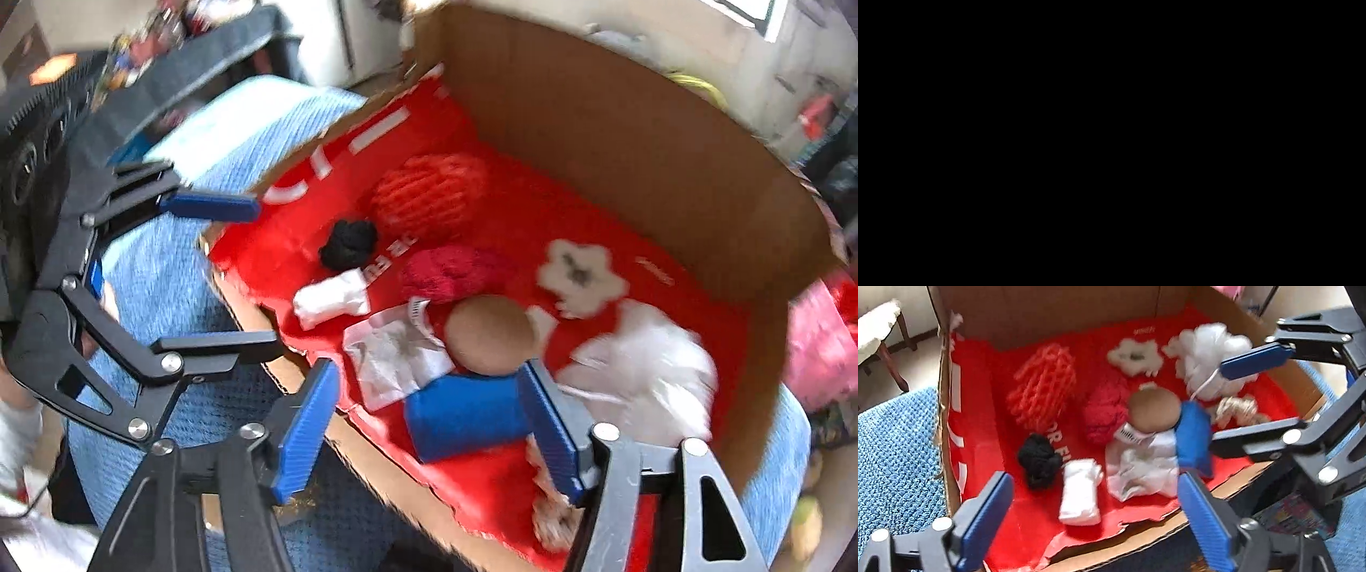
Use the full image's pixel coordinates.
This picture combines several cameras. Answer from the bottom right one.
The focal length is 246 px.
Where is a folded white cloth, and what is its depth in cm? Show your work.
Position in the image: (1080, 491)
Opposite edges: (1062, 491), (1097, 493)
Size in pixels = sqrt((1097 - 1062)^2 + (493 - 491)^2) = 35 px
Physical size ≈ 2.4 cm
Depth = focal length * physical size / size in pixels = 246 * 2.4 / 35 = 16.9 cm
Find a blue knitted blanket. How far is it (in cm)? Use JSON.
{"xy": [886, 459], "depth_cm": 17.7}
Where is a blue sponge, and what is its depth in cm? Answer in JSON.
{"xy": [1193, 439], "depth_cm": 19.3}
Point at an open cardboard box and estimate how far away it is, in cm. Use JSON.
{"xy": [1054, 291], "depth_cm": 24.7}
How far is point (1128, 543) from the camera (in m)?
0.136
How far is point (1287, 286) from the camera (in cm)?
65.6
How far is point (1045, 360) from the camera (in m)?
0.192
